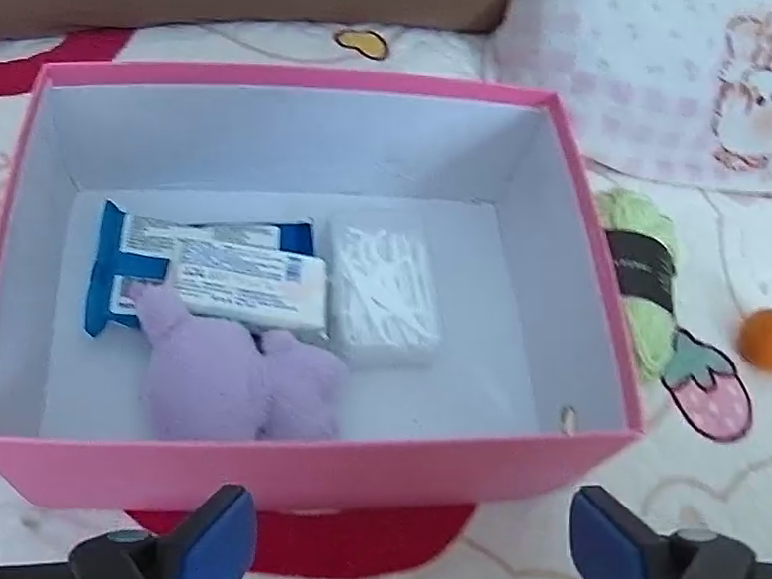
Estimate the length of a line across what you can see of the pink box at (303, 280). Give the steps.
Physical span ~ 22.3 cm
Opposite edges: (302, 512), (305, 68)
Span in the image = sqrt((305 - 302)**2 + (512 - 68)**2) = 444 px
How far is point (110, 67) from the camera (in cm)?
34.0
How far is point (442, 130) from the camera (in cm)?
41.2
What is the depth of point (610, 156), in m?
0.50
